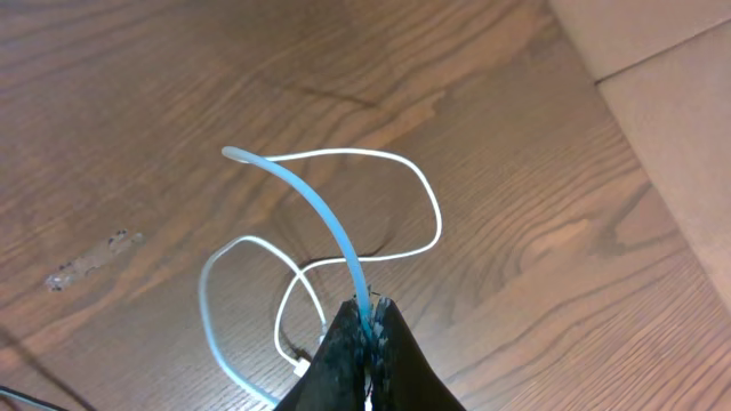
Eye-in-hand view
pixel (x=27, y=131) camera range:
303 millimeters
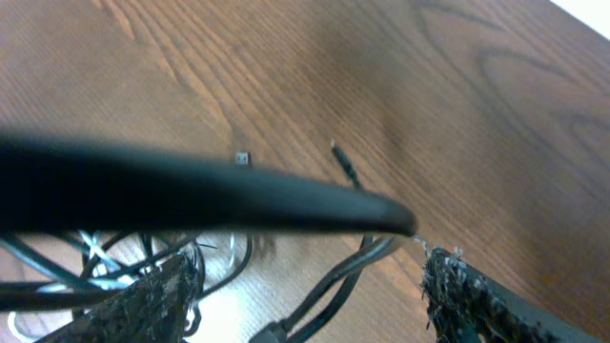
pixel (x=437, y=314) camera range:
88 millimeters
